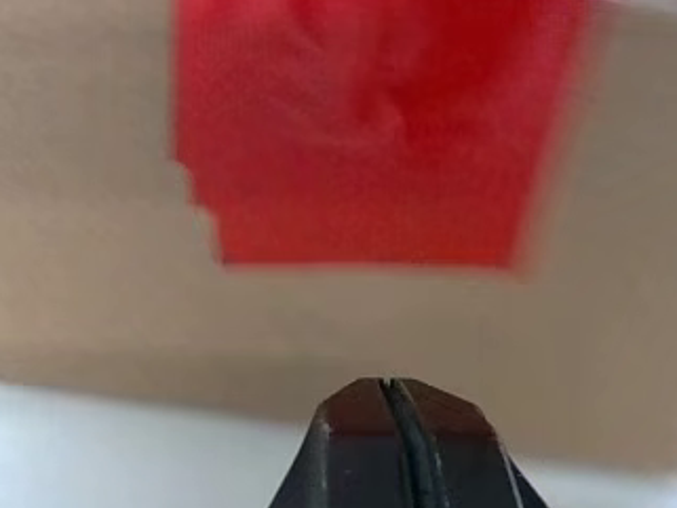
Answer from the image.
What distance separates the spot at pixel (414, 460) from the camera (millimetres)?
70mm
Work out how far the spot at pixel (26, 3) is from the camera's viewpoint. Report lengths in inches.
3.6in
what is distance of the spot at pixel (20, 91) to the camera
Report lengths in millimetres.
98mm
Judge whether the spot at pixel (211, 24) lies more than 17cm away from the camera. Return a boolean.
false
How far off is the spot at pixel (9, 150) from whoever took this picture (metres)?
0.104m
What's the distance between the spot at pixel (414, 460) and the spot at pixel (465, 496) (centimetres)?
0.6cm
